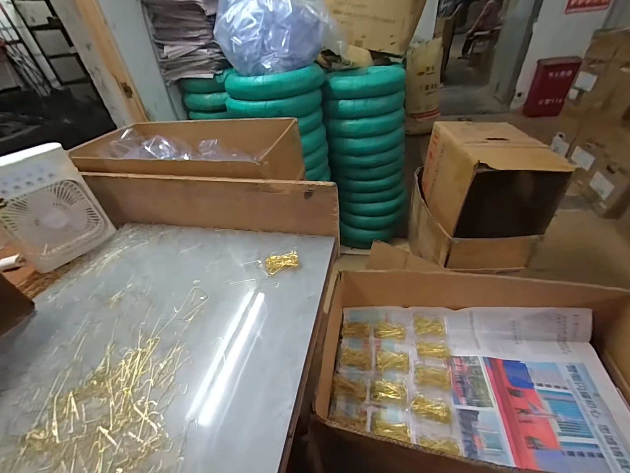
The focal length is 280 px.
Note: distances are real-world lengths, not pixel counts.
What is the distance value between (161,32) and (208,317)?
159.8cm

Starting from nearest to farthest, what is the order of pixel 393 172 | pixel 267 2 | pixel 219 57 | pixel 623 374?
pixel 623 374 → pixel 267 2 → pixel 219 57 → pixel 393 172

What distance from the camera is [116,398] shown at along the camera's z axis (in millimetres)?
425

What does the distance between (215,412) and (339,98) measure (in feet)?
4.44

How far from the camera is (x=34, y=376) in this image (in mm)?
468

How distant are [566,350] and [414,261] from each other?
0.66 meters

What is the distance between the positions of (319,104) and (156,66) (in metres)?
0.86

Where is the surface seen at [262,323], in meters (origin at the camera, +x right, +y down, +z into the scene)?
(-0.096, 0.159, 0.516)

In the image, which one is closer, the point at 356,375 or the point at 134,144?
the point at 356,375

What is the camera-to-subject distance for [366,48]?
178.3cm

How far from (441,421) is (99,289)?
76.1 cm

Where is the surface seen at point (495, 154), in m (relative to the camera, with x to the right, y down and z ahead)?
(0.784, -0.354, 1.225)

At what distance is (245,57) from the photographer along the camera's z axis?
1232mm

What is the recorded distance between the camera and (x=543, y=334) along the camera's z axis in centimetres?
67.1

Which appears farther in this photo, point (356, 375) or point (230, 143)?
point (230, 143)

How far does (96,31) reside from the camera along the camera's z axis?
3.891 ft

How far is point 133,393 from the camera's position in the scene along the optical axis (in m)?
0.43

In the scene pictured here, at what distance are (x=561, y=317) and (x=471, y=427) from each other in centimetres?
33.6

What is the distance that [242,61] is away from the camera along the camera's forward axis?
4.127 feet

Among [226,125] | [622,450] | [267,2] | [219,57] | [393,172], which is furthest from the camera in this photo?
[393,172]

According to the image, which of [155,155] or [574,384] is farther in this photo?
[155,155]

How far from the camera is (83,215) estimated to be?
0.76 meters

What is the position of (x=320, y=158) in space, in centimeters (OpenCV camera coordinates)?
(3.0, -40.2, 146.3)
